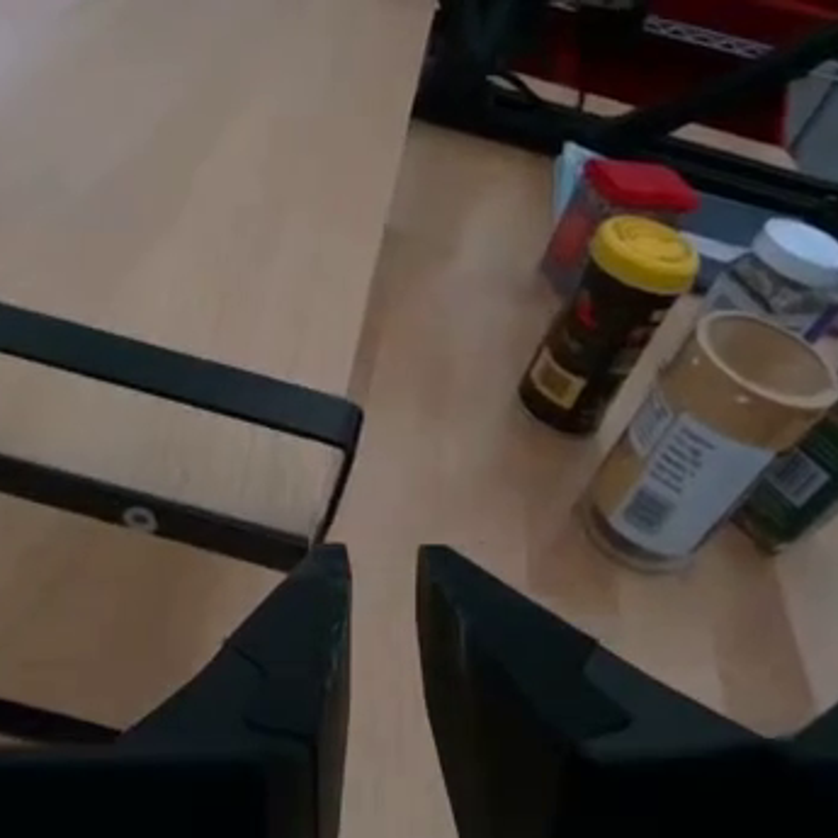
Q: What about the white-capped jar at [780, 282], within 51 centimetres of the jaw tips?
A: yes
